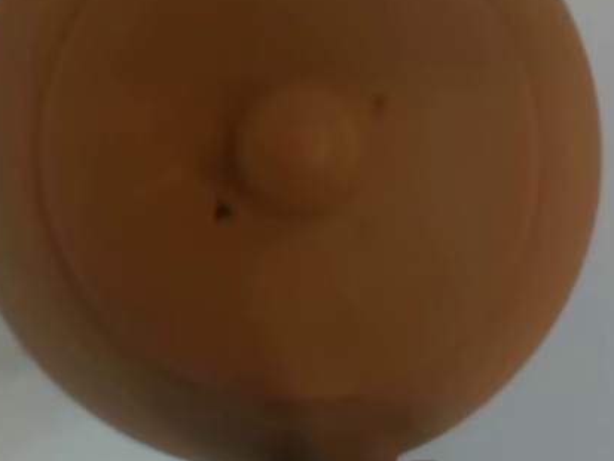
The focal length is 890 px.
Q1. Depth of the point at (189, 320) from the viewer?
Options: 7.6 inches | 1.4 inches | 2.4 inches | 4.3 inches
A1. 4.3 inches

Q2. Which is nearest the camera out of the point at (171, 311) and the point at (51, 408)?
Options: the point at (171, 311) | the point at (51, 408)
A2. the point at (171, 311)

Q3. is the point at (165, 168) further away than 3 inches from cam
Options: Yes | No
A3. Yes

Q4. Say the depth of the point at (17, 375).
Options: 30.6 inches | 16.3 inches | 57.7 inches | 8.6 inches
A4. 8.6 inches

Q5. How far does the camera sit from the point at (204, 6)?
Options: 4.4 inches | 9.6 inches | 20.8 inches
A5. 4.4 inches

